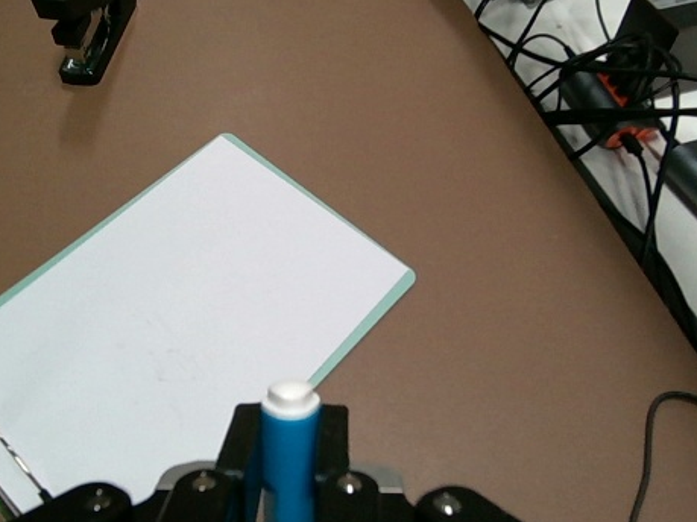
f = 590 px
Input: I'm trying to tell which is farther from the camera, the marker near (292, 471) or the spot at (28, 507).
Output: The spot at (28, 507).
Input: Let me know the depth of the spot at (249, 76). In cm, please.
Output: 56.5 centimeters.
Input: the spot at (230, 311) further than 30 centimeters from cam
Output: Yep.
